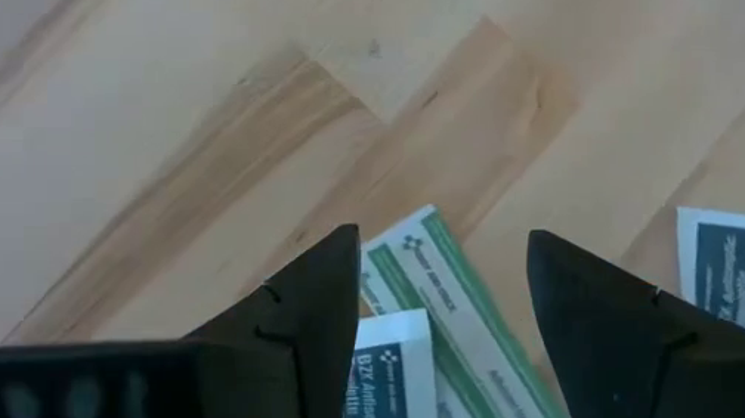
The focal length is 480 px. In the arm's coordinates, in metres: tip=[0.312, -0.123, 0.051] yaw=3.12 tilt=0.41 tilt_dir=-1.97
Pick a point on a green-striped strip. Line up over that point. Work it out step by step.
Green-striped strip: at (438, 287)
Spot straight below the gripper: (417, 229)
Error right in the image ≈ 0.006 m
Error up in the image ≈ -0.018 m
Image right, in the arm's axes = (cos(yaw), sin(yaw)) = (cos(3.12), sin(3.12)) = (-1.000, 0.022)
Image up, in the arm's axes = (-sin(yaw), cos(yaw)) = (-0.022, -1.000)
Move = error right * image right + error up * image up = 0.006 * (-1.000, 0.022) + (-0.018) * (-0.022, -1.000) = (-0.006, 0.018) m
New position = tip + move = (0.312, -0.123) + (-0.006, 0.018) = (0.306, -0.105) m
Length of the move = sqrt((-0.006)^2 + 0.018^2) = 0.019 m
Lined up to begin with (within 0.02 m)? 0.019 < 0.02, so yes
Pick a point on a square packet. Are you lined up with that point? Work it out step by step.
Square packet: at (395, 375)
Spot straight below the gripper: (417, 229)
Error right in the image ≈ -0.008 m
Error up in the image ≈ -0.044 m
Image right, in the arm's axes = (cos(yaw), sin(yaw)) = (cos(3.12), sin(3.12)) = (-1.000, 0.022)
Image up, in the arm's axes = (-sin(yaw), cos(yaw)) = (-0.022, -1.000)
Move = error right * image right + error up * image up = -0.008 * (-1.000, 0.022) + (-0.044) * (-0.022, -1.000) = (0.009, 0.044) m
New position = tip + move = (0.312, -0.123) + (0.009, 0.044) = (0.321, -0.079) m
Length of the move = sqrt(0.009^2 + 0.044^2) = 0.045 m
Lined up (within 0.02 m)? 0.045 >= 0.02, so no
